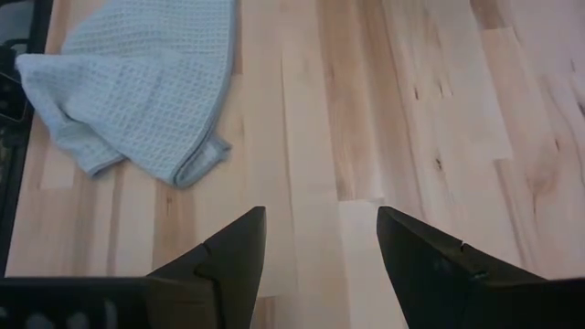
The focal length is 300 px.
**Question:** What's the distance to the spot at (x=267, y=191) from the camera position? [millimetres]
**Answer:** 288 millimeters.

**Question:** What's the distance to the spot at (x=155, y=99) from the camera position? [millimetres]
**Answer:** 289 millimeters.

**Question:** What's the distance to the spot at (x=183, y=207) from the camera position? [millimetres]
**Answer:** 287 millimeters.

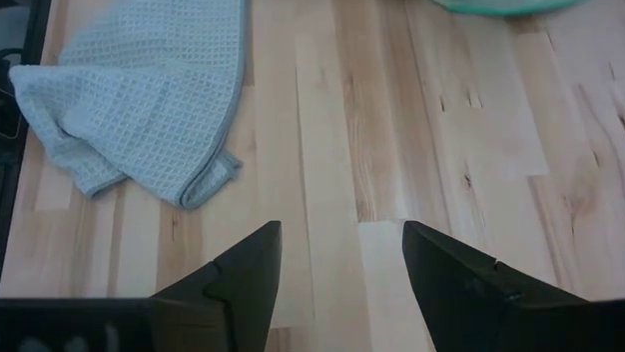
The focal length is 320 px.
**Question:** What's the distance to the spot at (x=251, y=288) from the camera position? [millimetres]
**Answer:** 70 millimeters.

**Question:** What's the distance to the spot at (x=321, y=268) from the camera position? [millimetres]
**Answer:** 274 millimeters.

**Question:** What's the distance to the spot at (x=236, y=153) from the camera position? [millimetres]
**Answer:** 307 millimeters.

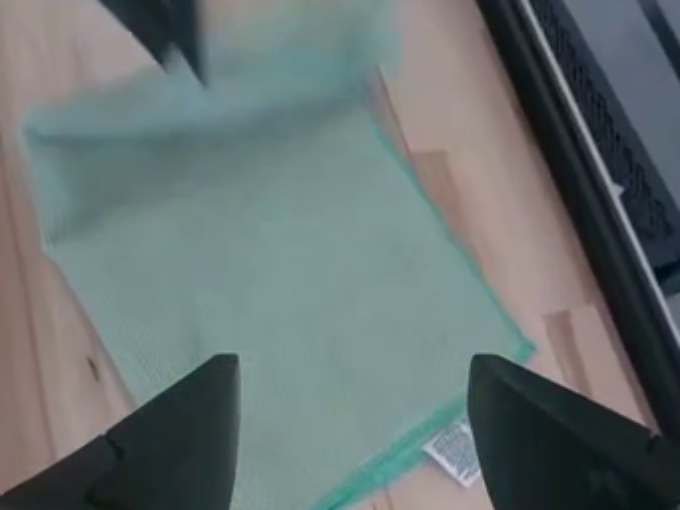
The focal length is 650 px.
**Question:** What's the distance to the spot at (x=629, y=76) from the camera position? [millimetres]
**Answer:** 1798 millimeters.

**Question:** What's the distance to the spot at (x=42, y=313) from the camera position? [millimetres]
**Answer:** 300 millimeters.

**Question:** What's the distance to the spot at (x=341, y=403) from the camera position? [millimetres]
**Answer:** 331 millimeters.

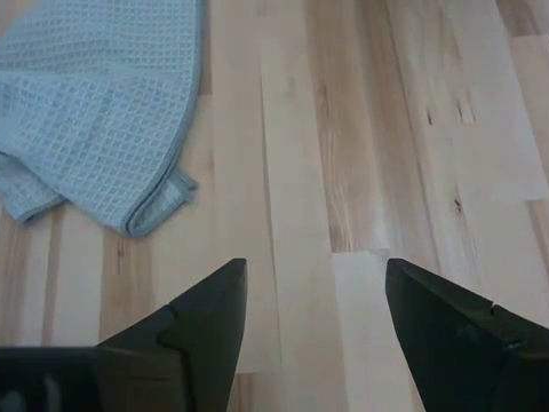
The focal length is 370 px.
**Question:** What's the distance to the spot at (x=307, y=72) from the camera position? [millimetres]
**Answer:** 325 millimeters.

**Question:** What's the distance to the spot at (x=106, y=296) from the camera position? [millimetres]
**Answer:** 283 millimeters.

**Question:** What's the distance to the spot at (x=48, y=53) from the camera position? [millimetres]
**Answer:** 334 millimeters.

